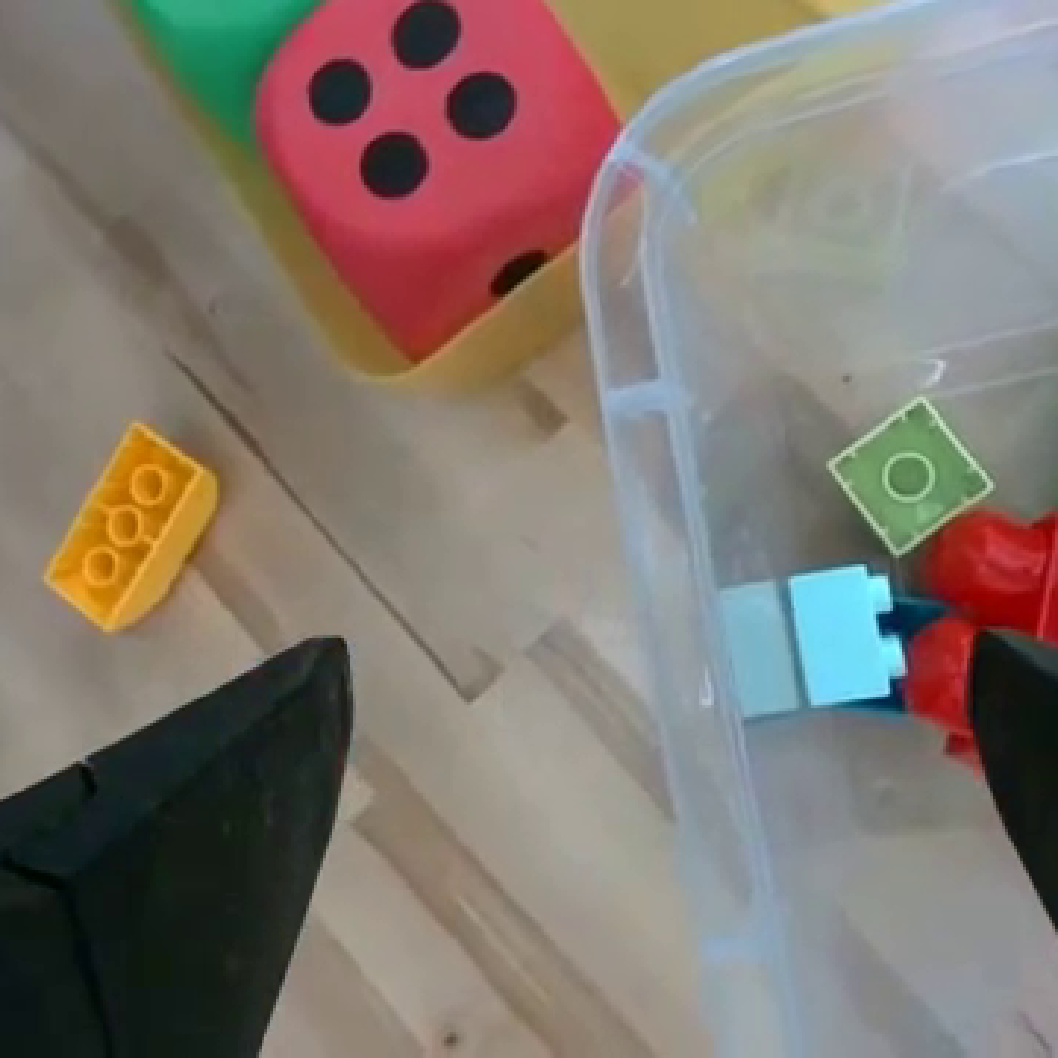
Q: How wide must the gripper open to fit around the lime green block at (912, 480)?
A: around 3.2 cm
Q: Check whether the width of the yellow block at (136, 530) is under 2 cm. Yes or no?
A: no
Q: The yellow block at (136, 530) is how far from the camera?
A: around 32.4 cm
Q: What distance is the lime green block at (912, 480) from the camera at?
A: around 26.0 cm
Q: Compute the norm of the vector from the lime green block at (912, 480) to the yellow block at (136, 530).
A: around 25.1 cm
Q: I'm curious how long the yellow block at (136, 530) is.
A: around 6.2 cm
